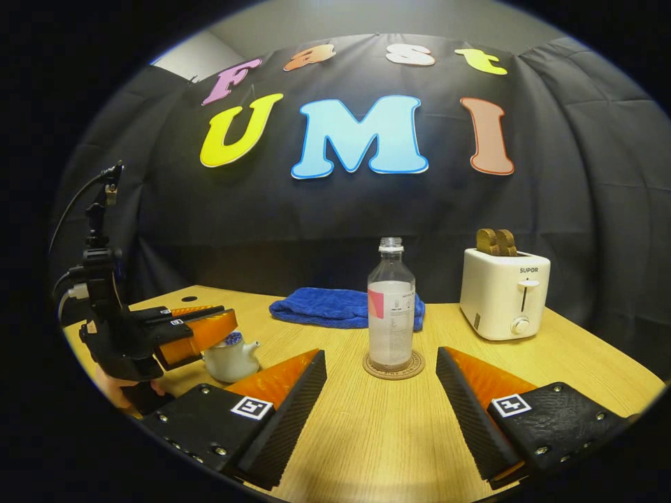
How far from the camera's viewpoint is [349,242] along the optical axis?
523mm

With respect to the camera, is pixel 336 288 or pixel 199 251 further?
pixel 199 251

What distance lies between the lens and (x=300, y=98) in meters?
0.517

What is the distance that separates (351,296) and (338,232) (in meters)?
0.171

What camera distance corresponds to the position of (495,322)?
0.826 feet

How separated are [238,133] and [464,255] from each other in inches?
29.70

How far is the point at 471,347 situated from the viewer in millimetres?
261

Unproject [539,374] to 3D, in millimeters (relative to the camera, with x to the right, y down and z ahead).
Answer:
(241, 178, 144)

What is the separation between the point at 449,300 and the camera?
47.3 centimetres

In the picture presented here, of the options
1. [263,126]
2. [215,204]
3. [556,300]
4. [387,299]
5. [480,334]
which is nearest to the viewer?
[387,299]

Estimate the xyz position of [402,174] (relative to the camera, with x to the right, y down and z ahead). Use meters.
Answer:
(0.147, -0.205, 0.469)

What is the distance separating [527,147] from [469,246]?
38.4 cm

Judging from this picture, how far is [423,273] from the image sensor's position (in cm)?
48.5

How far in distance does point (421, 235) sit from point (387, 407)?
40.6 centimetres

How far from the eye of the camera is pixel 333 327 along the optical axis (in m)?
0.397

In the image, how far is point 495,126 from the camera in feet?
1.285

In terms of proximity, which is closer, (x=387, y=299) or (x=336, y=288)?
(x=387, y=299)

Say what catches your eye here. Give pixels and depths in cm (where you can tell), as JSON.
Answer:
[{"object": "desk", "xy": [378, 433]}, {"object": "water bottle", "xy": [391, 307]}, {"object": "round coaster", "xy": [394, 374], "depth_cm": 22.6}, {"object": "white teapot", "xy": [231, 358], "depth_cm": 21.3}, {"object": "white toaster", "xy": [504, 293], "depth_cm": 24.2}, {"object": "folded blue towel", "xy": [329, 307], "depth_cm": 42.7}]
